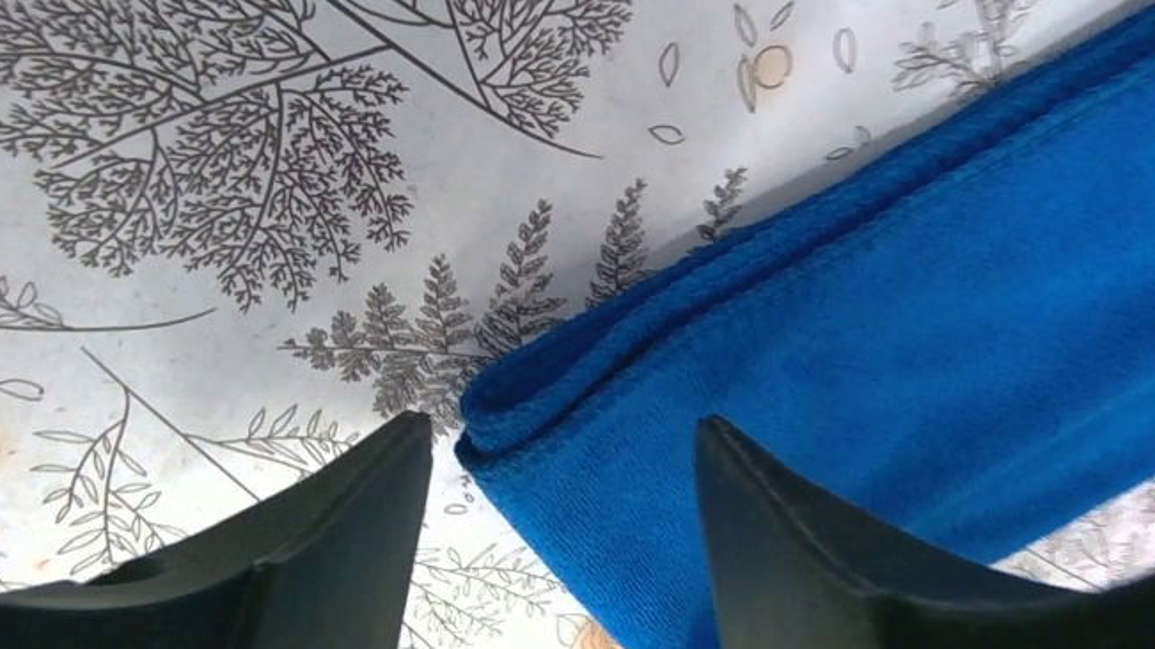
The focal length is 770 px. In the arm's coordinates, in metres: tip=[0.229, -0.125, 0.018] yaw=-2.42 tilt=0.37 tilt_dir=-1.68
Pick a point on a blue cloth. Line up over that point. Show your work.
Blue cloth: pixel (1022, 314)
Going straight down, the gripper lands at: (559, 427)
Gap right in the picture ≈ 0.107 m
Gap up in the picture ≈ 0.007 m
Picture right, in the arm's axes = (cos(yaw), sin(yaw)) = (cos(-2.42), sin(-2.42)) = (-0.751, -0.661)
Picture up, in the arm's axes = (-sin(yaw), cos(yaw)) = (0.661, -0.751)
Move = gap right × picture right + gap up × picture up = 0.107 × (-0.751, -0.661) + 0.007 × (0.661, -0.751) = (-0.076, -0.076) m
New position = tip + move = (0.229, -0.125) + (-0.076, -0.076) = (0.153, -0.201) m
Distance to move = √((-0.076)² + (-0.076)²) = 0.107 m
Already lined up (within 0.02 m)? 0.107 ≥ 0.02, so no
